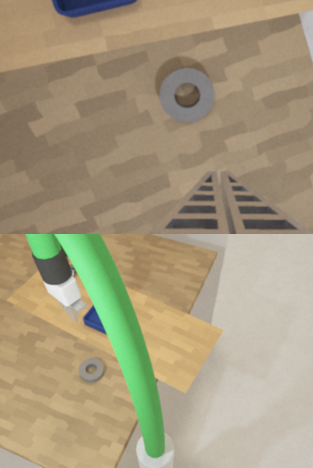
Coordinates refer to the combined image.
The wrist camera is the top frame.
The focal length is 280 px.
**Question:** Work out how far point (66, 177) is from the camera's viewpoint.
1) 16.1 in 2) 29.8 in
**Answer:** 1

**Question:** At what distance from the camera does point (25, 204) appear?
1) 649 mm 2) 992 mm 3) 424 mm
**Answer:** 3

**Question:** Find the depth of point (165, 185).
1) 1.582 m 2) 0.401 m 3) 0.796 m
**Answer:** 2

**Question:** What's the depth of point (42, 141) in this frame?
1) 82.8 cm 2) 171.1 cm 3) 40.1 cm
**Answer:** 3

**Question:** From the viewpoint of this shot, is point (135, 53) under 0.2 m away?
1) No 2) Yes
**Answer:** 1

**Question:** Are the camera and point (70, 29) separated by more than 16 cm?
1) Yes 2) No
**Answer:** 1

